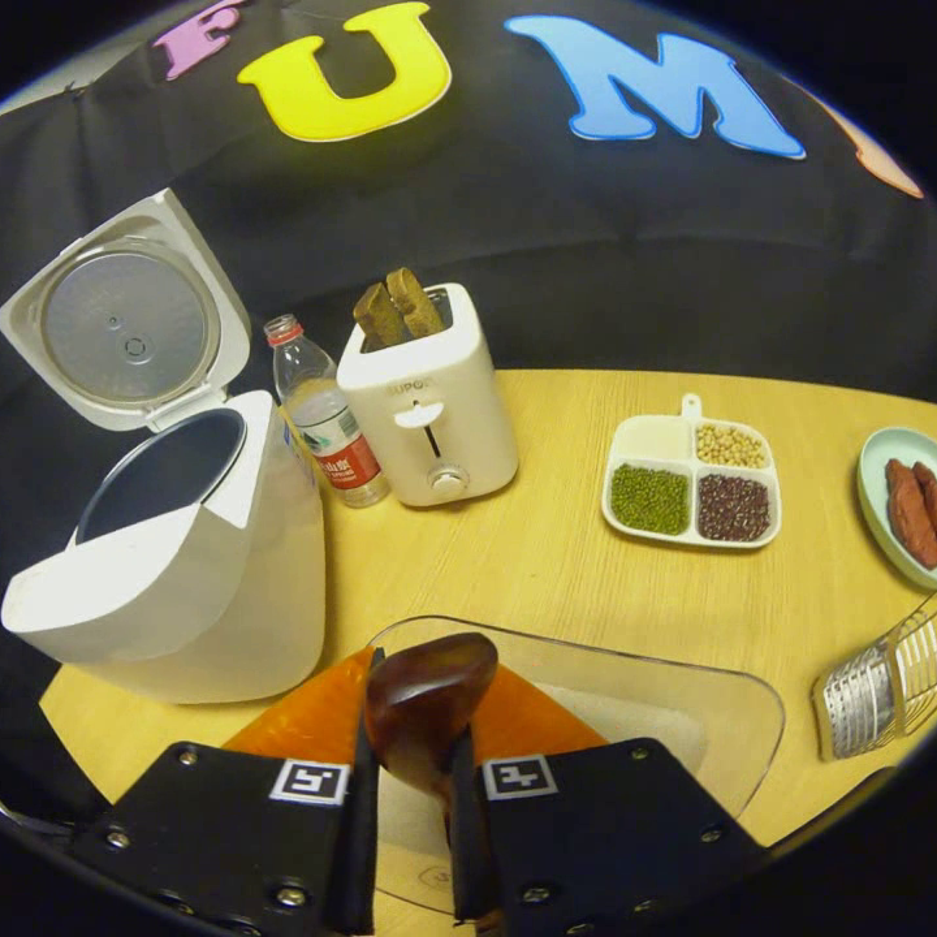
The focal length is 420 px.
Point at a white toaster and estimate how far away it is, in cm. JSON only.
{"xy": [422, 388], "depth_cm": 30.6}
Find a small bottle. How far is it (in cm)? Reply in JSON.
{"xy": [306, 372], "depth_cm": 33.9}
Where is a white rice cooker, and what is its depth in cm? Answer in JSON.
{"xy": [173, 603], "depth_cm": 16.8}
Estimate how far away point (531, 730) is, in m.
0.09
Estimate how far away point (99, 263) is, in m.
0.24
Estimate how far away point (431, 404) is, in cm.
31.5
